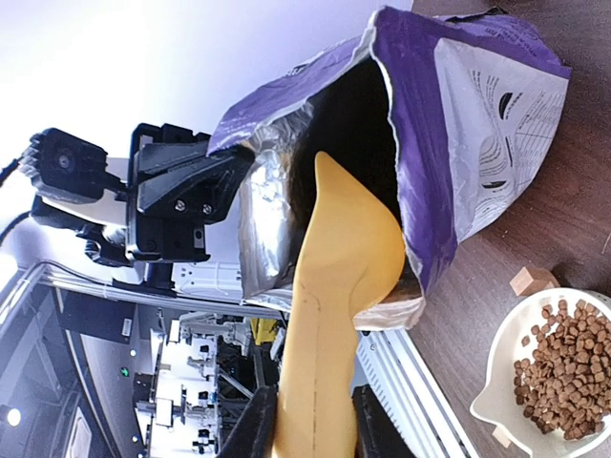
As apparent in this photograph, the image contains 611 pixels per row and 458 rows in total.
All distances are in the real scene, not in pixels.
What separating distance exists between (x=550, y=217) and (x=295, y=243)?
9.11 inches

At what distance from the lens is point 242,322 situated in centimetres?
143.0

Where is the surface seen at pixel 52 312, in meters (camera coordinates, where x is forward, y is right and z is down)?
(3.053, -3.225, 1.071)

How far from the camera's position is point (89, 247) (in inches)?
11.83

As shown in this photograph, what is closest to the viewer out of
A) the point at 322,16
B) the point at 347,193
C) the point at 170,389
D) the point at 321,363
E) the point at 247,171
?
the point at 321,363

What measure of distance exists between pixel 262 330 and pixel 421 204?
39.39 inches

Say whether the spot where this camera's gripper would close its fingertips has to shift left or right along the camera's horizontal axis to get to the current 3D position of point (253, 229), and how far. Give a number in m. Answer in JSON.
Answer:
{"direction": "left", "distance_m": 0.039}

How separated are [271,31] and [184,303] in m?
0.65

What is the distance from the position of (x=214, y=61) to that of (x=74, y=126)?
12.72 inches

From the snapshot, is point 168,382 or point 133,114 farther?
point 168,382

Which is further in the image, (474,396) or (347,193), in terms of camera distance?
(474,396)

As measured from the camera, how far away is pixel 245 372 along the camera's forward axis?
3807mm

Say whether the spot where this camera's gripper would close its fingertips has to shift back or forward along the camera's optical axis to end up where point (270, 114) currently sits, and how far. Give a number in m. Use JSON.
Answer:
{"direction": "forward", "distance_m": 0.044}

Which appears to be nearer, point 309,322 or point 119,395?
point 309,322

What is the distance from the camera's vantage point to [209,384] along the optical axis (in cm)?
338.6

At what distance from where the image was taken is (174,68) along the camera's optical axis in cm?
53.0

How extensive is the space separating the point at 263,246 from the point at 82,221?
17.2cm

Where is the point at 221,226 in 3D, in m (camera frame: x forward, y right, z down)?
(0.686, -0.194, 0.000)

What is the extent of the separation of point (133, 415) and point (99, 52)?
531.2 centimetres

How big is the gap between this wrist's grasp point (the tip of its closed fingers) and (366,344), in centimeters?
45.7

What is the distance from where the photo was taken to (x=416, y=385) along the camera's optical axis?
1.233ft

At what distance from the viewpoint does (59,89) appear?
47.9cm

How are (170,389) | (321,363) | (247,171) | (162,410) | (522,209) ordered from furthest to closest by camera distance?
1. (170,389)
2. (162,410)
3. (522,209)
4. (247,171)
5. (321,363)

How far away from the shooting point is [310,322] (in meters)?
0.10

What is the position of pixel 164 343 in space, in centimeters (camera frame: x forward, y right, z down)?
(368.3, -186.4, 148.8)

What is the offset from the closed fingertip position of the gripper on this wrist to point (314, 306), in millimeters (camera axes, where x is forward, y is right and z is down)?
(14, 0, -28)

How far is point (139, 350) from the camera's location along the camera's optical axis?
4.03 metres
